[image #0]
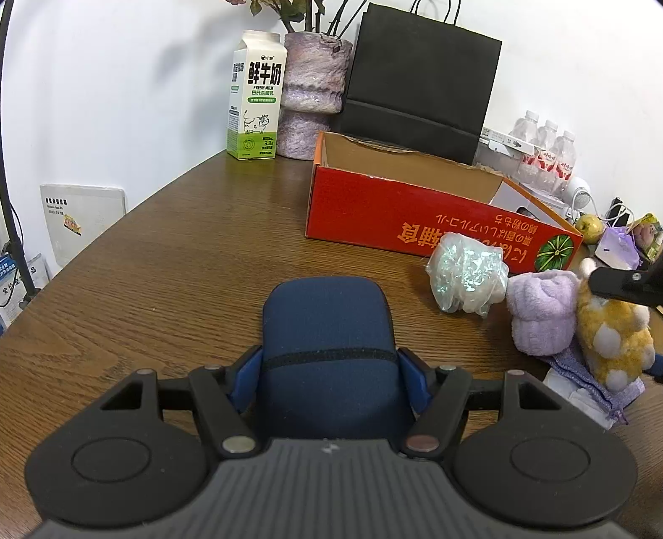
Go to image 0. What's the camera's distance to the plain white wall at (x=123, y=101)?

22.7 inches

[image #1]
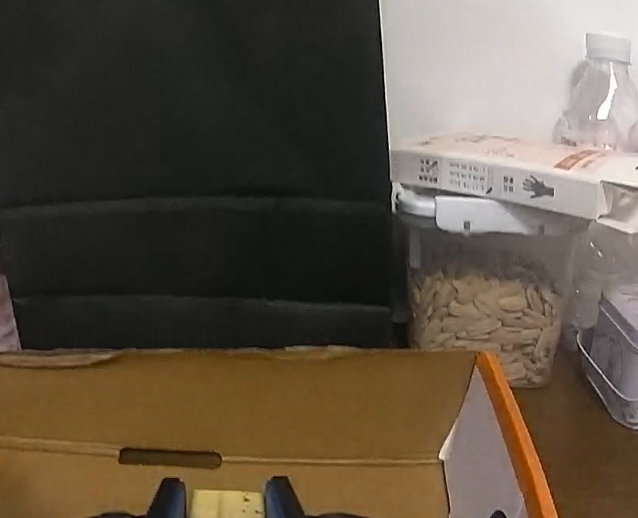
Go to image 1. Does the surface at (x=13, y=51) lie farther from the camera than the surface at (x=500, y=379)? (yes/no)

yes

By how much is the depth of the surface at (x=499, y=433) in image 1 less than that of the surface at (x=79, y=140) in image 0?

15.6 inches

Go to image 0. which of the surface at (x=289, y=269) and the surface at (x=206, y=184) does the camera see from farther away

the surface at (x=206, y=184)

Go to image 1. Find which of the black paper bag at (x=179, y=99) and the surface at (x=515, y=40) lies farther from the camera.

the surface at (x=515, y=40)

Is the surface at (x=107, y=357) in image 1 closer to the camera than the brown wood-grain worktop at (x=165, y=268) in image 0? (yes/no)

no

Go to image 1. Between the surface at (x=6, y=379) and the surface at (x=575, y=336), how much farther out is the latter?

3.6 inches

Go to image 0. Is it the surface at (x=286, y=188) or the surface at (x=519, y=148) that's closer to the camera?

the surface at (x=286, y=188)

